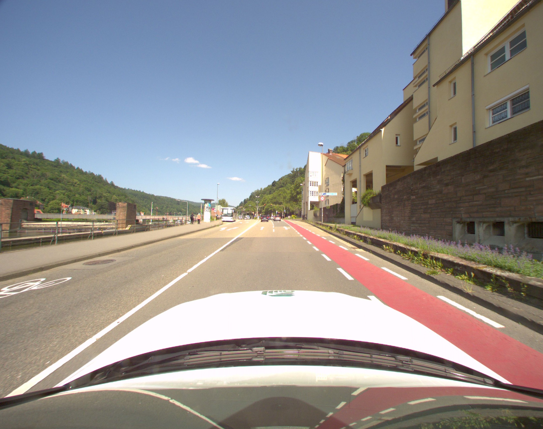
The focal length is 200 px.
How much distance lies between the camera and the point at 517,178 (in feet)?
21.2

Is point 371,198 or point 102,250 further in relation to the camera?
point 371,198

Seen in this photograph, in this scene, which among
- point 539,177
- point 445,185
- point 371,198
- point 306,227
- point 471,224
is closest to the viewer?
point 539,177

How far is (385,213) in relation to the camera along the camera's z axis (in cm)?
1613

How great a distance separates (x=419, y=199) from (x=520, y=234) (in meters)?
4.93

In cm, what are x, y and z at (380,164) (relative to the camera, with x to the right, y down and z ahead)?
(1024, -467, 1984)

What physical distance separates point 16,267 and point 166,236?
327 inches

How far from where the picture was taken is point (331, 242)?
1103 cm

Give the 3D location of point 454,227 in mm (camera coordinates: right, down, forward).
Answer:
(7855, 602, 8921)

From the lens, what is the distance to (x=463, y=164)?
8468 mm

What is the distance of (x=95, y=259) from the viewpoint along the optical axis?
7502mm

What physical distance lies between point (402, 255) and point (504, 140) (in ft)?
17.6

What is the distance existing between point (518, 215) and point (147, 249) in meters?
14.3

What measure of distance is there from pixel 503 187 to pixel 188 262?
35.6ft

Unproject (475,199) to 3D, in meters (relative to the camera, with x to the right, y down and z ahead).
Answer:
(7.79, -0.54, 7.91)

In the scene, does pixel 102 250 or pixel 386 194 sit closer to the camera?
pixel 102 250

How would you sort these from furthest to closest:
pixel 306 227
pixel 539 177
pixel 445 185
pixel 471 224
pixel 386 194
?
1. pixel 306 227
2. pixel 386 194
3. pixel 445 185
4. pixel 471 224
5. pixel 539 177

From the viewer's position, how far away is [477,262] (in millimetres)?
4169

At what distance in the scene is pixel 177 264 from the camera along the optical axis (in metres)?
6.46

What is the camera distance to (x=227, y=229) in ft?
75.5

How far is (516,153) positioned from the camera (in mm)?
6503

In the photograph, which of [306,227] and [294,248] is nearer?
[294,248]

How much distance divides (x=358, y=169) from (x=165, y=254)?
2279 centimetres
